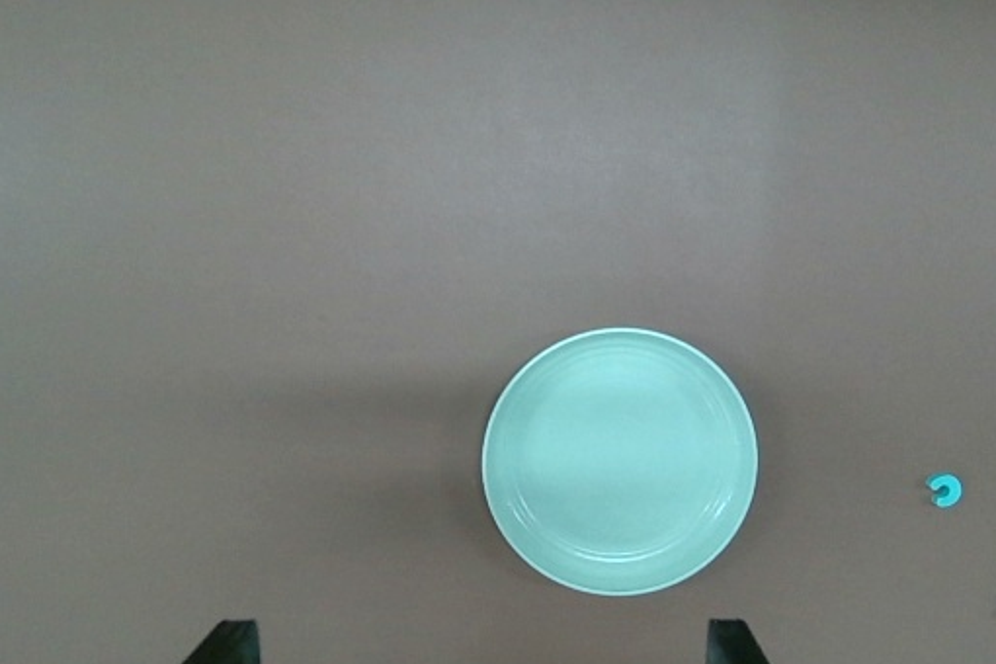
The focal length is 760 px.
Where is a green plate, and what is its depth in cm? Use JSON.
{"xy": [620, 440], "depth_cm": 55.9}
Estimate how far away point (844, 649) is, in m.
0.584
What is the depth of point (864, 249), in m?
0.546
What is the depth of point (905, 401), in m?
0.560
